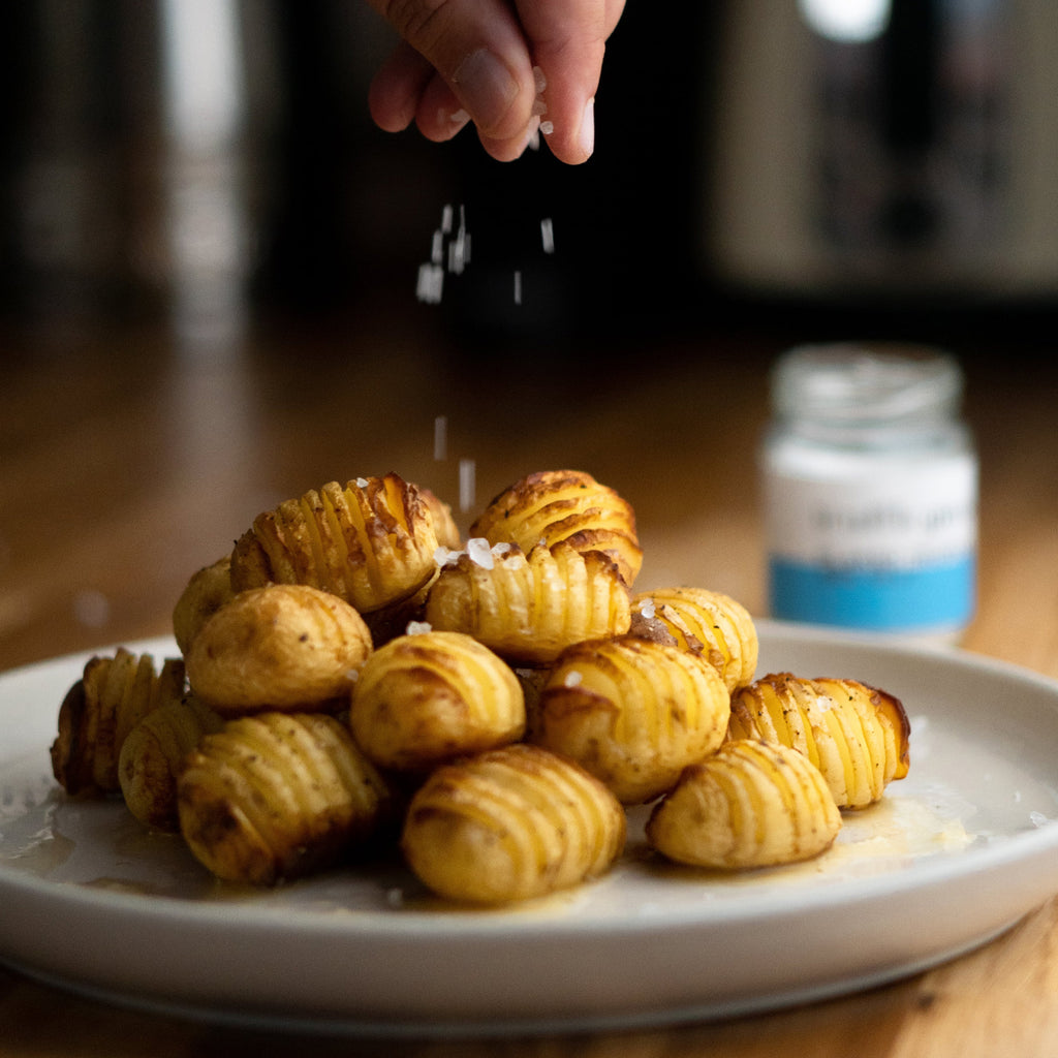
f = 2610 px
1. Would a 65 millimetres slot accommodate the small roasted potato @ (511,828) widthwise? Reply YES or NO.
YES
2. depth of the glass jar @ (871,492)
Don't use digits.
eight hundred nineteen millimetres
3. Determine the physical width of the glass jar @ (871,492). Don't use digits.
sixty-eight millimetres
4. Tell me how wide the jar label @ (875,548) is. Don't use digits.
sixty-five millimetres
